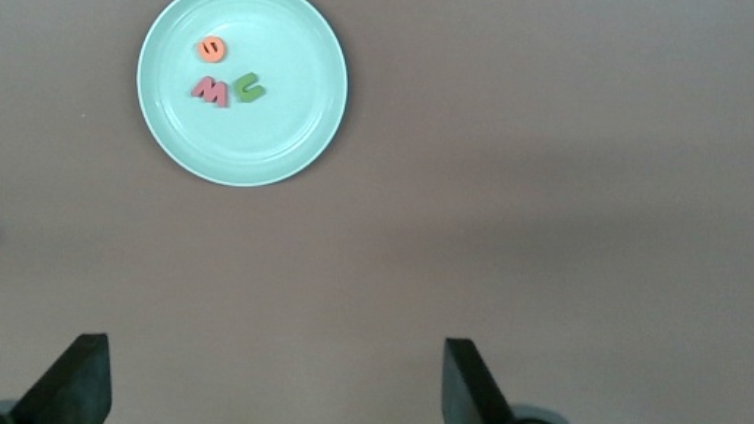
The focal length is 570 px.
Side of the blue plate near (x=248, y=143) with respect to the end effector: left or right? Left for the blue plate near (x=248, y=143).
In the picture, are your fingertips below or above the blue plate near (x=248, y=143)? In the picture, the fingertips are below the blue plate near (x=248, y=143).
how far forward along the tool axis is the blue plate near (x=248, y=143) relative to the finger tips It's 16 inches.
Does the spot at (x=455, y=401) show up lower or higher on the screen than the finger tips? In the photo, the spot at (x=455, y=401) appears lower than the finger tips.
